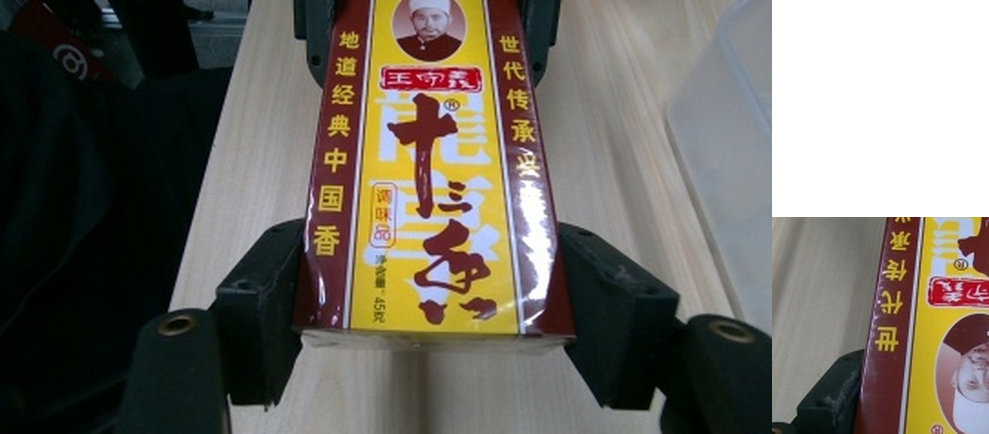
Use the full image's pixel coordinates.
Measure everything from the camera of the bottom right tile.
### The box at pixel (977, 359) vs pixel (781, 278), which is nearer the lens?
box at pixel (977, 359)

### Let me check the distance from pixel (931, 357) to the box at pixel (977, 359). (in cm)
1.1

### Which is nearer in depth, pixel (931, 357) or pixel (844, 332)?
pixel (931, 357)

